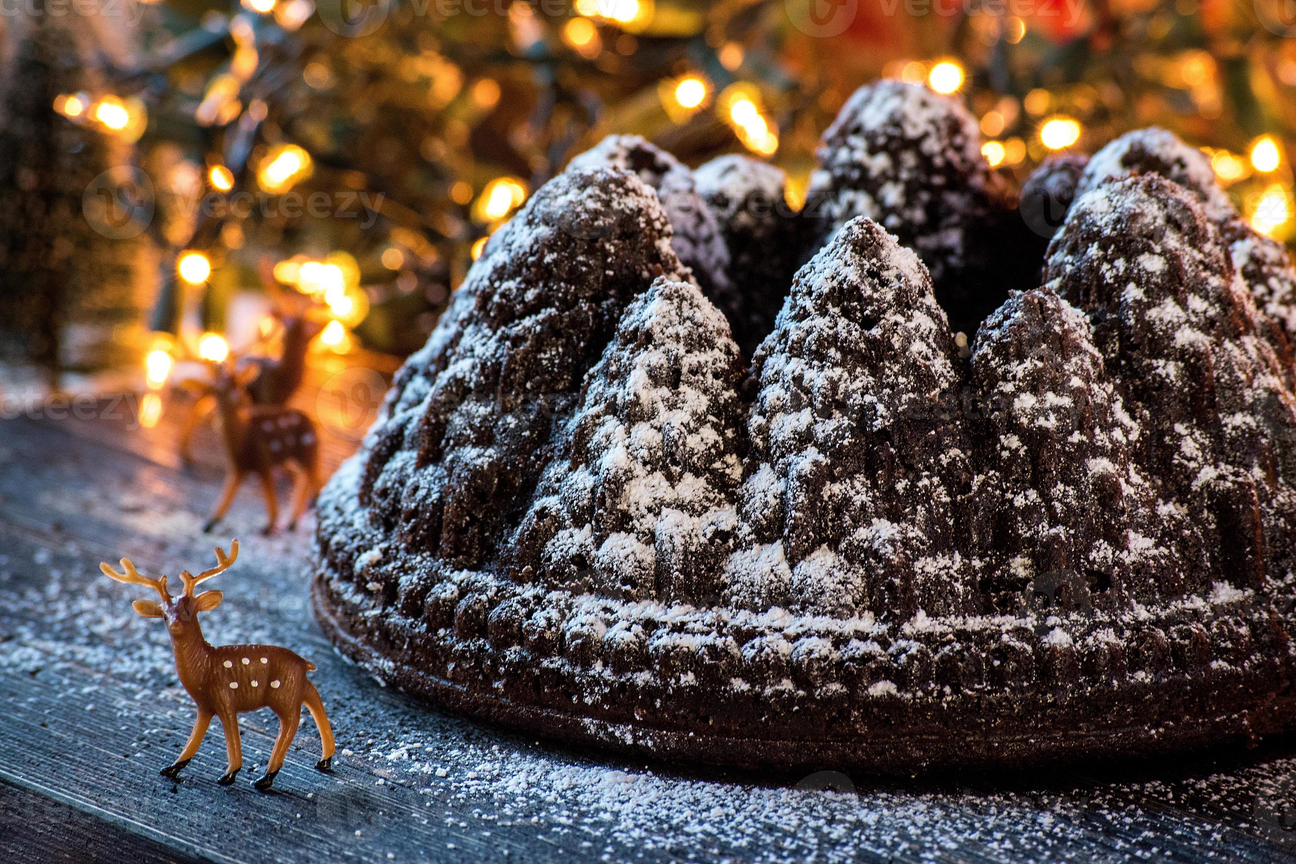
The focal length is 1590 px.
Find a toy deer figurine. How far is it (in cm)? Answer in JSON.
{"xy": [228, 672], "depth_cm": 27.3}
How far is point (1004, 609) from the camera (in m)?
0.28
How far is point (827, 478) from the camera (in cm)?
27.7
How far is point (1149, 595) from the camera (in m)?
0.28
